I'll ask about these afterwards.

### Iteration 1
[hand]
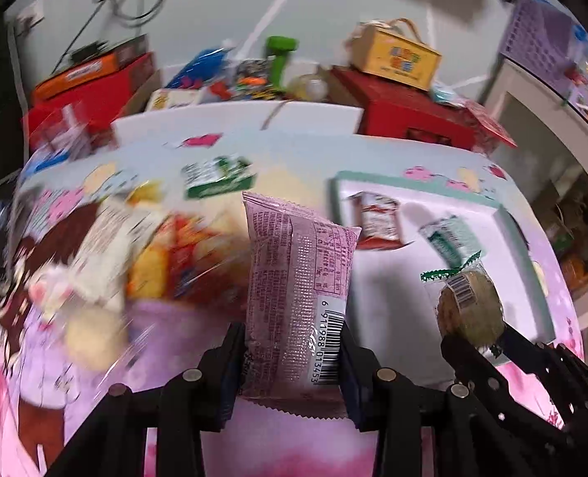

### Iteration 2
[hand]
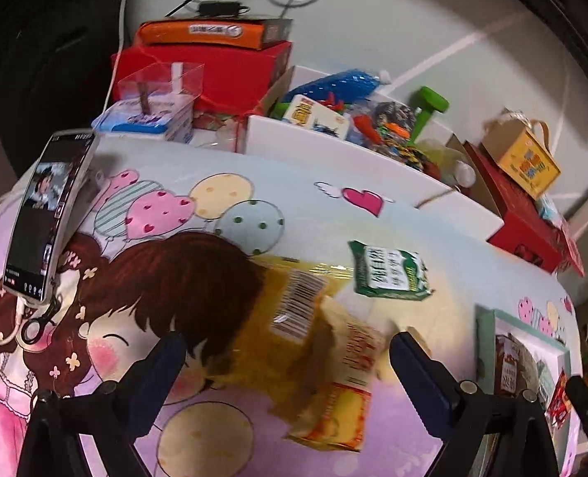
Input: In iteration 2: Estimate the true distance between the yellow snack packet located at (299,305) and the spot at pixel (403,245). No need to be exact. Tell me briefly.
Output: I'd say 169 mm.
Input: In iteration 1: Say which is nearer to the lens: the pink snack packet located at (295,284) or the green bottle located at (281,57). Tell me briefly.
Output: Closer: the pink snack packet
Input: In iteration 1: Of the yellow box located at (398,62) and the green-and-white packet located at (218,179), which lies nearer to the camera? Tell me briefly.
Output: The green-and-white packet is nearer.
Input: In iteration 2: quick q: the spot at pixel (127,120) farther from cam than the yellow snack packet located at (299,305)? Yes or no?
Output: Yes
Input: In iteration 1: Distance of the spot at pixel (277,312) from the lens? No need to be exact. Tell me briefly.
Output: Estimated at 97 mm.
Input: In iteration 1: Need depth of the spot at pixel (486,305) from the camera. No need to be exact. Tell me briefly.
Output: Roughly 121 mm from the viewpoint.
